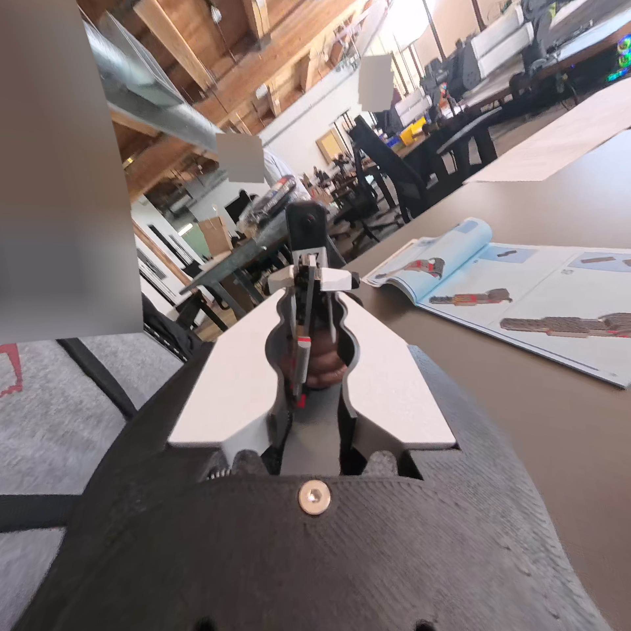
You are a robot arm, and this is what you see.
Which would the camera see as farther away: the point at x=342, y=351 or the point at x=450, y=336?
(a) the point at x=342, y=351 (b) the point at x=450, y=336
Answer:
b
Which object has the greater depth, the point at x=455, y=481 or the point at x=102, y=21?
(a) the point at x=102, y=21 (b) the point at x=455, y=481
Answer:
a
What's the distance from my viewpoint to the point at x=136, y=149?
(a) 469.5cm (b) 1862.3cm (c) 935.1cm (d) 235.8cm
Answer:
a
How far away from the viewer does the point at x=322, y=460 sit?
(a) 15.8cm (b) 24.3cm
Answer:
b
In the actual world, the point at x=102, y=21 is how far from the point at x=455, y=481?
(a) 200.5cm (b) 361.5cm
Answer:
b
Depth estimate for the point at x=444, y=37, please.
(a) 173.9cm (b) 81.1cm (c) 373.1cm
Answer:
c
